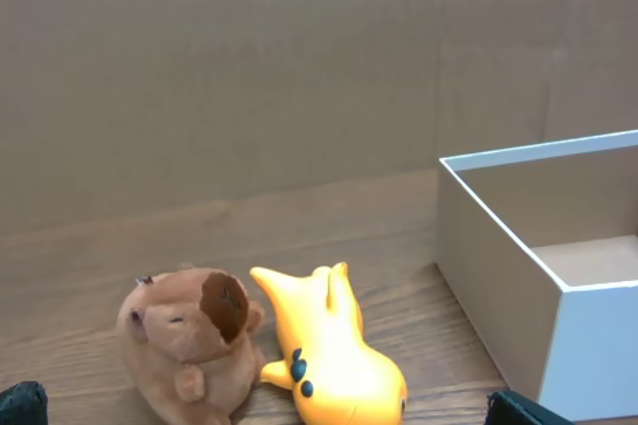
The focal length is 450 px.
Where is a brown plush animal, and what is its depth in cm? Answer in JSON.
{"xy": [188, 321], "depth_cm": 24.7}
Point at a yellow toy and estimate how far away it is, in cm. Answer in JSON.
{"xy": [343, 379], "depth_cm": 23.8}
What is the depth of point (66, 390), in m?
0.346
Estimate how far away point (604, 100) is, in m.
0.572
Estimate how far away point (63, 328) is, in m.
0.417
